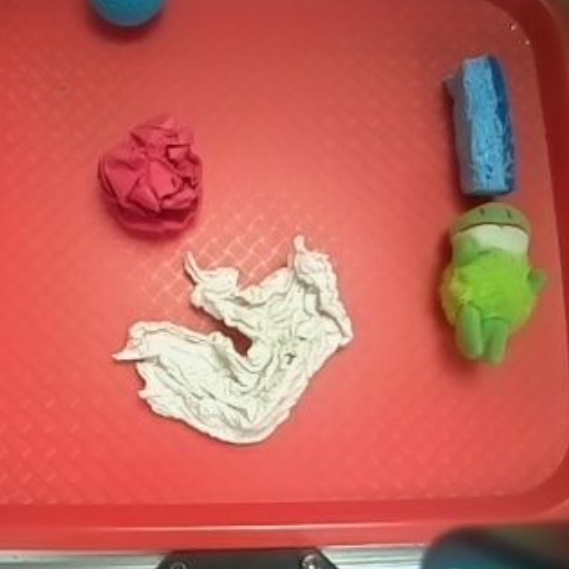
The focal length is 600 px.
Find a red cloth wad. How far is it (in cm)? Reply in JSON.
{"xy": [150, 174], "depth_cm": 29.6}
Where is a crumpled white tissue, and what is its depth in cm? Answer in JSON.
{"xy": [271, 376], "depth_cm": 30.7}
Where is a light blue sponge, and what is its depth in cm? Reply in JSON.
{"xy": [479, 123], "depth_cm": 30.7}
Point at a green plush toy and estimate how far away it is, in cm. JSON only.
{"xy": [492, 279], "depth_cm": 28.9}
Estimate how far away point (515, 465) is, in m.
0.313
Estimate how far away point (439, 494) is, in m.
0.311
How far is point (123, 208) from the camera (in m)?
0.308
